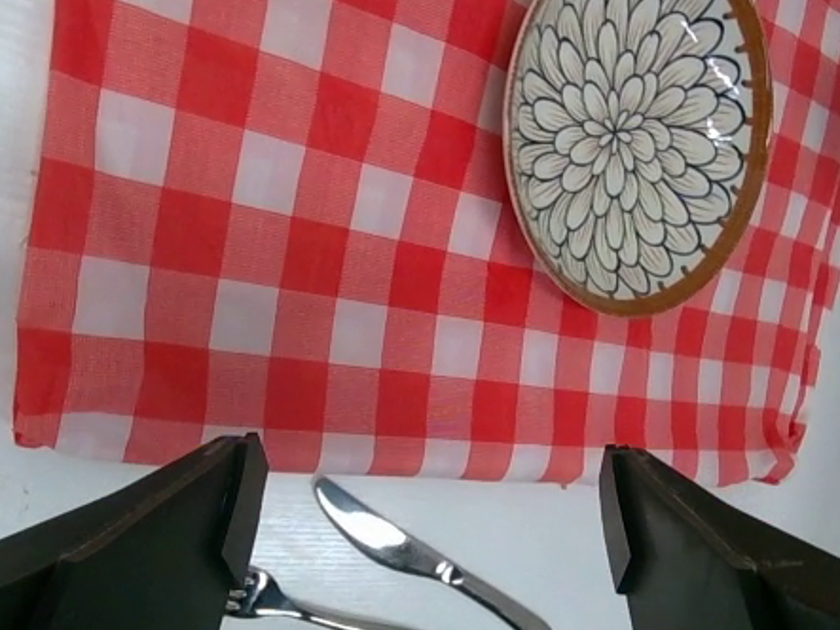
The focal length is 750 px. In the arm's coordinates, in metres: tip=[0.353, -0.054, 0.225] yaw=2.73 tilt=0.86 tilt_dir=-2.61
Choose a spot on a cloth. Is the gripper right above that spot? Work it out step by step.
Cloth: at (277, 249)
Spot straight below the gripper: (172, 324)
Error right in the image ≈ 0.049 m
Error up in the image ≈ 0.030 m
Image right, in the arm's axes = (cos(yaw), sin(yaw)) = (cos(2.73), sin(2.73)) = (-0.916, 0.400)
Image up, in the arm's axes = (-sin(yaw), cos(yaw)) = (-0.400, -0.916)
Move = error right × image right + error up × image up = 0.049 × (-0.916, 0.400) + 0.030 × (-0.400, -0.916) = (-0.057, -0.008) m
New position = tip + move = (0.353, -0.054) + (-0.057, -0.008) = (0.296, -0.062) m
Length of the move = √((-0.057)² + (-0.008)²) = 0.058 m
Lined up (within 0.02 m)? 0.058 ≥ 0.02, so no
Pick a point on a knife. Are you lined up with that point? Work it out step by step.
Knife: at (387, 543)
Spot straight below the gripper: (172, 324)
Error right in the image ≈ 0.109 m
Error up in the image ≈ -0.132 m
Image right, in the arm's axes = (cos(yaw), sin(yaw)) = (cos(2.73), sin(2.73)) = (-0.916, 0.400)
Image up, in the arm's axes = (-sin(yaw), cos(yaw)) = (-0.400, -0.916)
Move = error right × image right + error up × image up = 0.109 × (-0.916, 0.400) + (-0.132) × (-0.400, -0.916) = (-0.047, 0.165) m
New position = tip + move = (0.353, -0.054) + (-0.047, 0.165) = (0.306, 0.111) m
Length of the move = √((-0.047)² + 0.165²) = 0.172 m
Lined up (within 0.02 m)? 0.172 ≥ 0.02, so no
